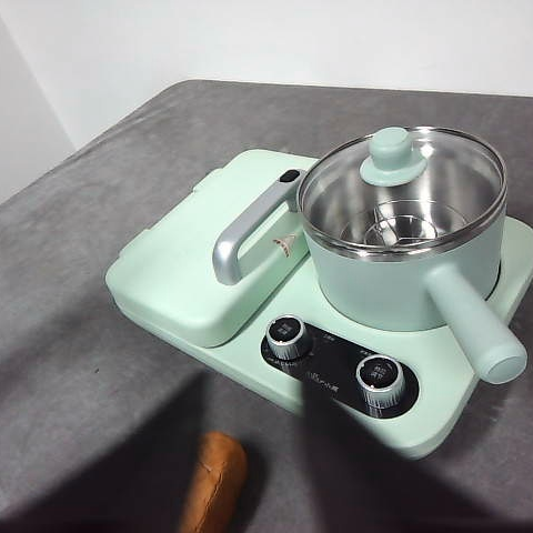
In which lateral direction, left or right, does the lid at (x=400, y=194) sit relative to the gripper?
right
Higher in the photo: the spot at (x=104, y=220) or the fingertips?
The spot at (x=104, y=220).
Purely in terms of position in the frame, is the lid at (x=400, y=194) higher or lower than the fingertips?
Higher.
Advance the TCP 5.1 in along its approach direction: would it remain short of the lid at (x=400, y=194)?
Yes.
